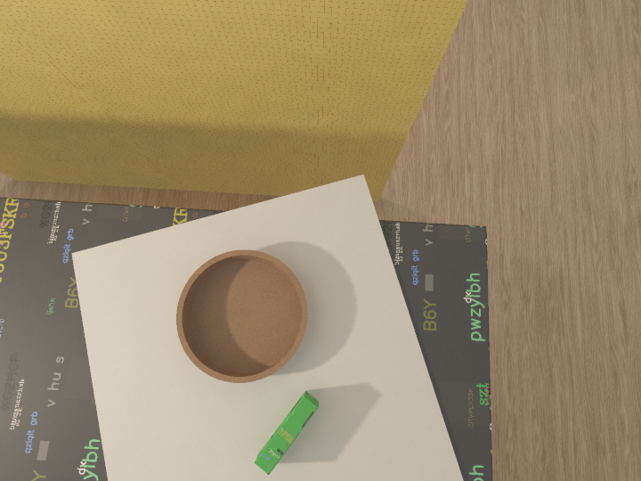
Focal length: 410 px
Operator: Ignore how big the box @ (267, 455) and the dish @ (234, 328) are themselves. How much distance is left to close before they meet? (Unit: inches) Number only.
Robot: 1
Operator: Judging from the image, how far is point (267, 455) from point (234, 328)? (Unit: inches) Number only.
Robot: 4
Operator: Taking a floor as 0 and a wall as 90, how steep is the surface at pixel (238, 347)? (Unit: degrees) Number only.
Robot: 0
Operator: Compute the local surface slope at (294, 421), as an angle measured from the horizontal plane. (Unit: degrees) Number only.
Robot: 0
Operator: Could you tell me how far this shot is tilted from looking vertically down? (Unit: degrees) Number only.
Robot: 12
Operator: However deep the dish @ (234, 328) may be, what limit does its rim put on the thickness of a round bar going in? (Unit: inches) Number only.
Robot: 4
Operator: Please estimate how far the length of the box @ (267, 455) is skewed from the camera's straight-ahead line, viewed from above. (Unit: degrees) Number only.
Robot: 38
